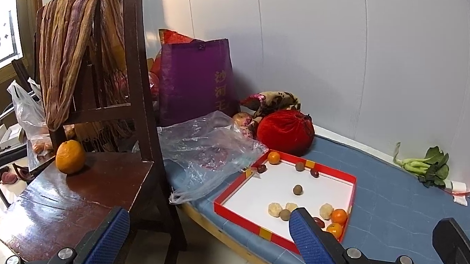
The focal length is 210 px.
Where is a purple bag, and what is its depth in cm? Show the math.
Pixel: (197, 86)
Opposite edges: (159, 86), (232, 74)
Size in pixels = √((232 − 159)² + (86 − 74)²) = 74 px
Real size ≈ 23.6 cm
Depth = focal length × real size ÷ size in pixels = 210 × 23.6 ÷ 74 = 67.0 cm
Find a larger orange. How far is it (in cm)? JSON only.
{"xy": [71, 154], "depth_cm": 44.8}
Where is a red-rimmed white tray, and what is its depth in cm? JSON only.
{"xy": [243, 202], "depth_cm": 45.0}
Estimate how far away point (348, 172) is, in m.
0.490
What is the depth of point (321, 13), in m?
0.493
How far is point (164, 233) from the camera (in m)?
0.802
